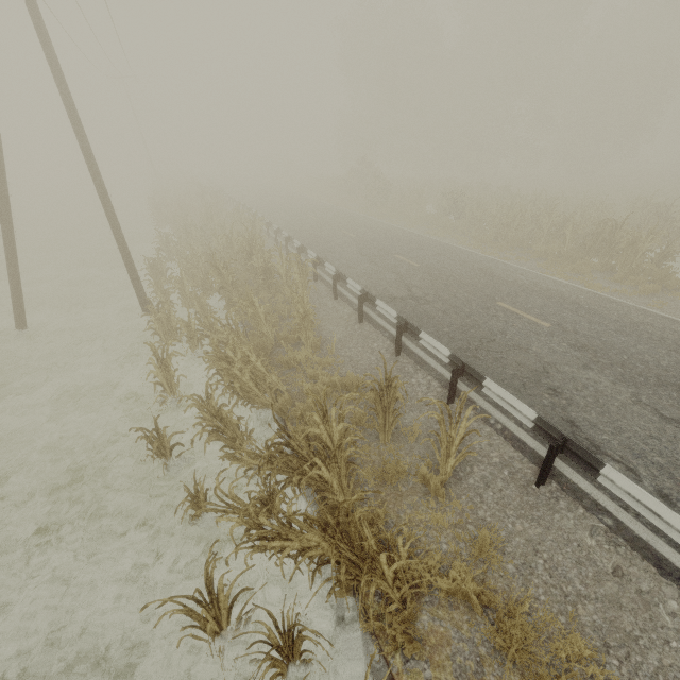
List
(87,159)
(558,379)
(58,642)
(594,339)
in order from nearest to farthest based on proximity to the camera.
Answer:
(58,642) < (558,379) < (594,339) < (87,159)

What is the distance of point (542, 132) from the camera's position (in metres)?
34.3

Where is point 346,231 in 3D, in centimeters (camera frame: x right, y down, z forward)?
(40, -624, 1947)

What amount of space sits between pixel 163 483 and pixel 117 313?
895 centimetres

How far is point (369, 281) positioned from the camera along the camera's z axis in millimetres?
12516

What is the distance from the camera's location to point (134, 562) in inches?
205

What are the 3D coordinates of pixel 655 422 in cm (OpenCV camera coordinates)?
(547, 143, 591)

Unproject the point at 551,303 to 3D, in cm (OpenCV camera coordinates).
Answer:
(638, -110, 1023)

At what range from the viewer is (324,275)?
13391 mm

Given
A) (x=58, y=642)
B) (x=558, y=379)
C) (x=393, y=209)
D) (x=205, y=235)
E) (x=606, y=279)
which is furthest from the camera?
(x=393, y=209)

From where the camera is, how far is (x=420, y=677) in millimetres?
3473

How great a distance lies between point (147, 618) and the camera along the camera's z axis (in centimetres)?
457

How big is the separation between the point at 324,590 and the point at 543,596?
2656mm

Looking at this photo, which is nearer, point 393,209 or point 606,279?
point 606,279

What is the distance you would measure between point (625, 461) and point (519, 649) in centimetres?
347

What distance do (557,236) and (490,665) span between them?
1732 centimetres

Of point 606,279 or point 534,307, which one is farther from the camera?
point 606,279

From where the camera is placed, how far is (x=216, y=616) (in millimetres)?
3775

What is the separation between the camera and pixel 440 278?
12.3 m

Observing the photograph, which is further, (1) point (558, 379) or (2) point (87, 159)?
(2) point (87, 159)

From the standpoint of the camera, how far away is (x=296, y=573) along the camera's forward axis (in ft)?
16.0
